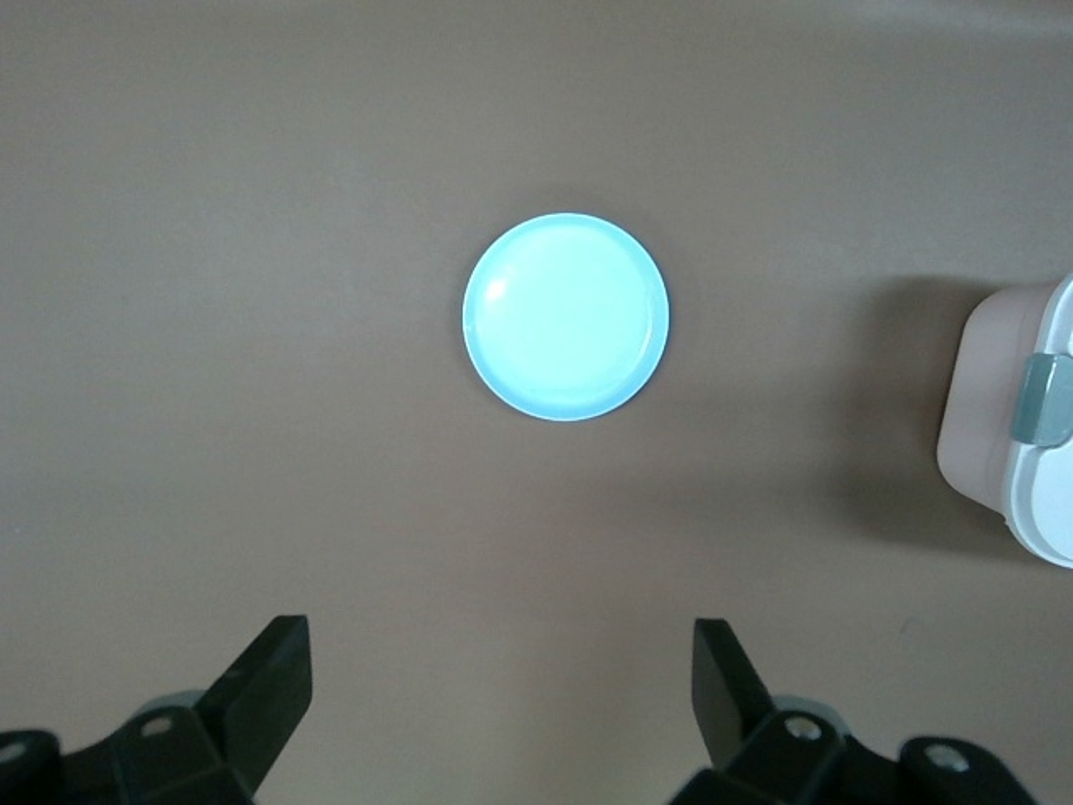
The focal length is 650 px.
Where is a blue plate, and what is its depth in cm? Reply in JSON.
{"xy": [564, 309], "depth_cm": 59.7}
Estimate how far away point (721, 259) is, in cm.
59.7
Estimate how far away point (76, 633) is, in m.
0.646
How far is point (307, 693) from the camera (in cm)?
15.4
